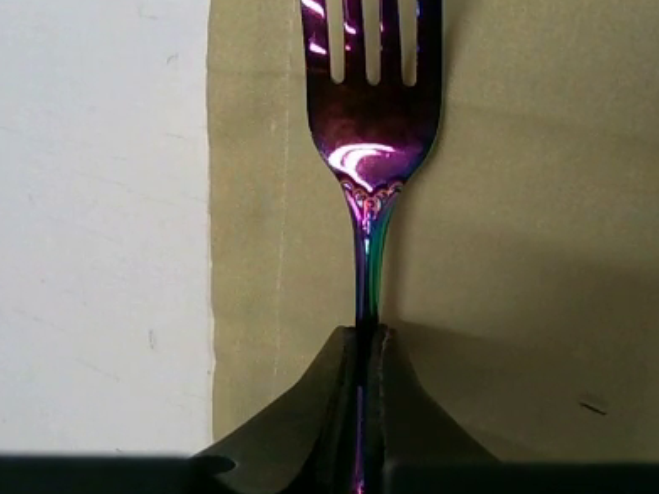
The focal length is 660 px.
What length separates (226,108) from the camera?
16.2 centimetres

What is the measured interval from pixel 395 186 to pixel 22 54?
0.131 metres

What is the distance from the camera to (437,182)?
0.443 ft

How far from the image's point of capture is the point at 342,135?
0.130 m

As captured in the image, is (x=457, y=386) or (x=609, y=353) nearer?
(x=609, y=353)

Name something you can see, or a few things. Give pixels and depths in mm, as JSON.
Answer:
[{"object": "iridescent purple fork", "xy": [375, 123], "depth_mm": 128}]

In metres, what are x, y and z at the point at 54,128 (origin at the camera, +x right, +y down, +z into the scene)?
(-0.080, -0.034, 0.202)

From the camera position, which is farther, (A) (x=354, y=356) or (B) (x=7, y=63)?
(B) (x=7, y=63)

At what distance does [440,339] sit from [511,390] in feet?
0.061

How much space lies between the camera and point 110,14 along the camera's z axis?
6.98 inches

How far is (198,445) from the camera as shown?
20.4 centimetres

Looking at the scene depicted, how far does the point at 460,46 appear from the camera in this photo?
12.5cm

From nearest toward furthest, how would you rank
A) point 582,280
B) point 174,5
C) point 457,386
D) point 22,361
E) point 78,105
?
1. point 582,280
2. point 457,386
3. point 174,5
4. point 78,105
5. point 22,361

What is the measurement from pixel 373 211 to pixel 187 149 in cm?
6.3

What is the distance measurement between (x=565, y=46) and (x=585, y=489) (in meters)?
0.100

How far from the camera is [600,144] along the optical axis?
0.377ft

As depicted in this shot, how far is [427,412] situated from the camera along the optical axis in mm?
93

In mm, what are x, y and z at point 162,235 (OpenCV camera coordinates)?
(-46, -3, 188)
